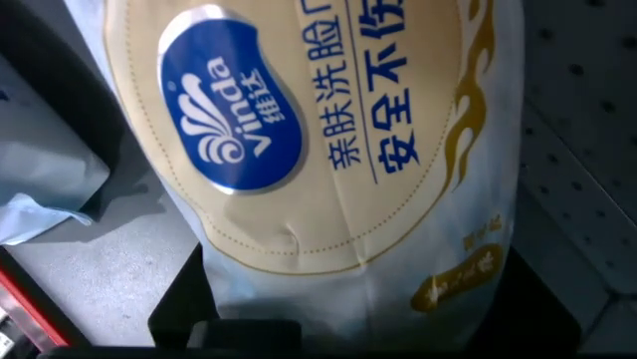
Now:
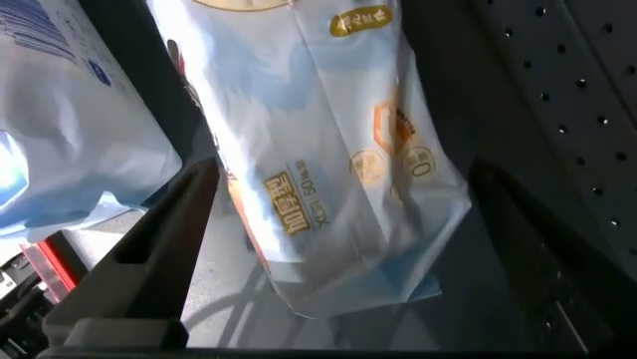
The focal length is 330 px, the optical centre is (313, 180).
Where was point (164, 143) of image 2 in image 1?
[85, 152]
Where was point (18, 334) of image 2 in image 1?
out of view
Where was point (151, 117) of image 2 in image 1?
[71, 131]
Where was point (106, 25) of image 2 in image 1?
[25, 60]
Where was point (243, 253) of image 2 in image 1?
[177, 243]
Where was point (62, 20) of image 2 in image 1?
out of view
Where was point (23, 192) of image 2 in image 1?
out of view
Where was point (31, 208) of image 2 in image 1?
out of view
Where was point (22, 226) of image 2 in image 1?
out of view
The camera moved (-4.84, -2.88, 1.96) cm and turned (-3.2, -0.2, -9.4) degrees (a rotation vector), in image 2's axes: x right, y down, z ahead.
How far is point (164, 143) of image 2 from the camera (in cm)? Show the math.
Same point in image 1: (85, 152)
Lens distortion: small
Corrected for the turn = (85, 152) rotated by (3.2, 0.2, 9.4) degrees = (94, 96)
Shift in x = 94 − 164 = -70 px
Pixels from centre = 94 − 313 = -219 px
Depth = (focal length × move right − pixels from centre × move ahead) / shift = (330 × (-4.84) − (-219) × 1.96) / (-70) = (-1597.2 − (-429.24)) / (-70) = -1167.96 / (-70) = 16.7 cm
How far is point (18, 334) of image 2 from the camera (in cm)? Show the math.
Same point in image 1: out of view, so can't triangulate
Depth by eye ≈ 72.0 cm
